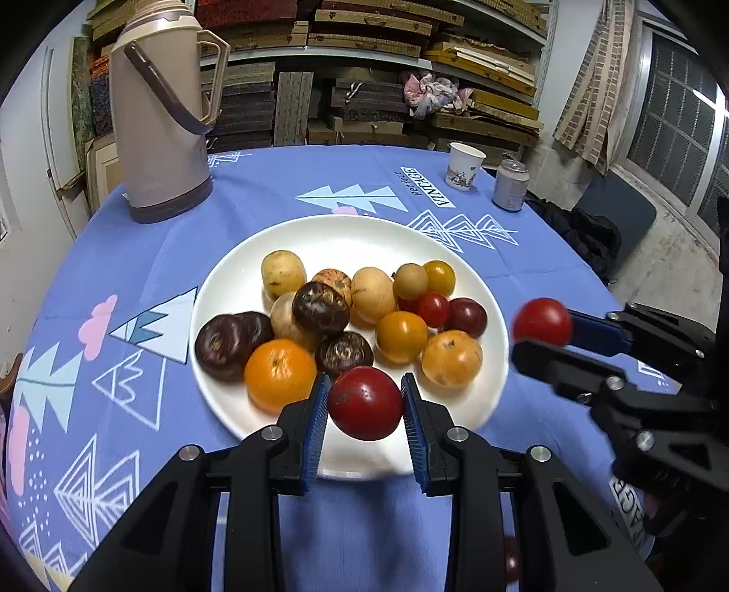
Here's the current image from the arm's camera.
The surface at [249, 454] appears at a camera distance of 0.067 m.
The distance from the camera to the surface at [383, 250] comes out to 0.297 m.
Checking the surface at [165, 390] against the surface at [508, 192], the farther from the camera turns out to be the surface at [508, 192].
The camera is separated from the surface at [146, 398] by 0.167 m.
